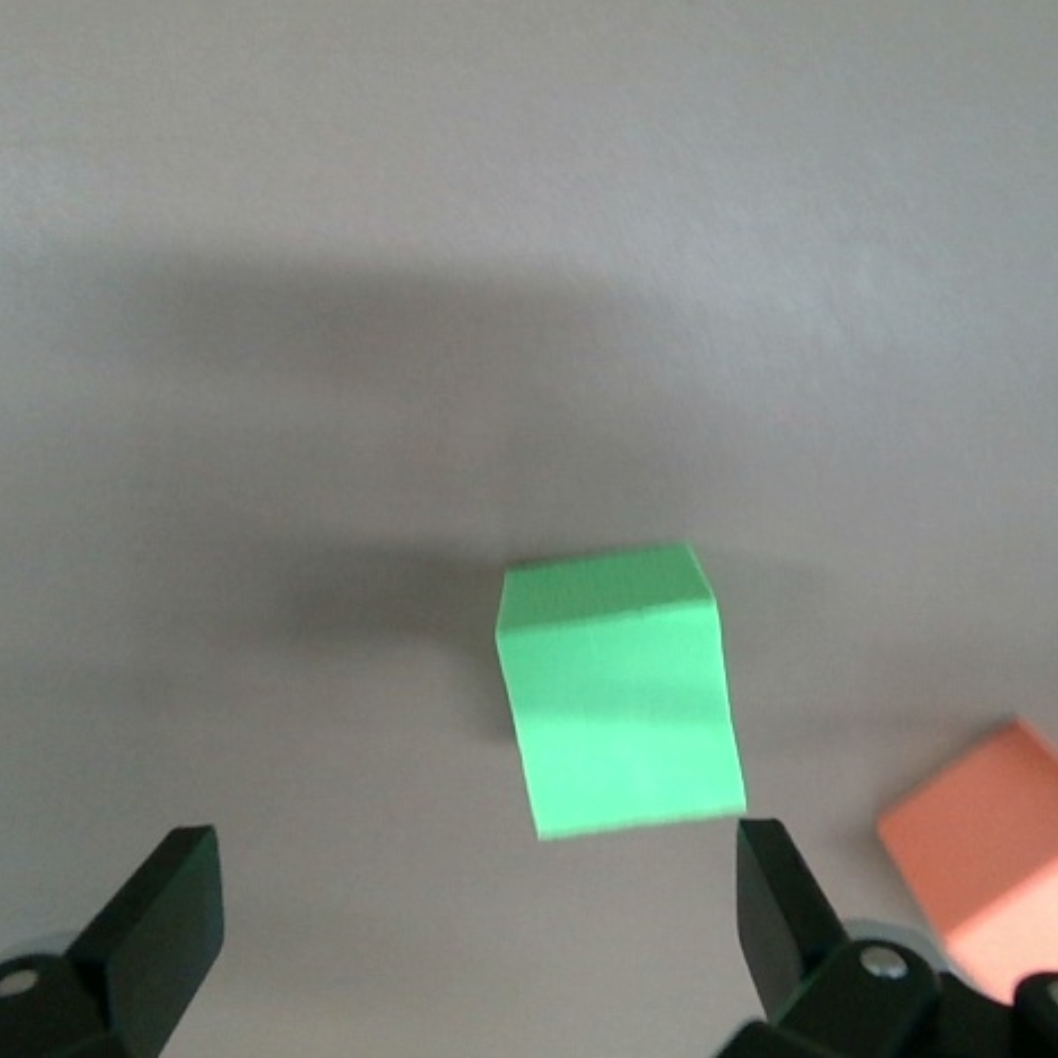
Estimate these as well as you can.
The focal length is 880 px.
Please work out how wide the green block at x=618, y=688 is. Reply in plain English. About 5.9 centimeters, judging by the image.
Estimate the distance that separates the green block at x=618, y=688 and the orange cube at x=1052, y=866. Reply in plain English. 13.2 centimeters
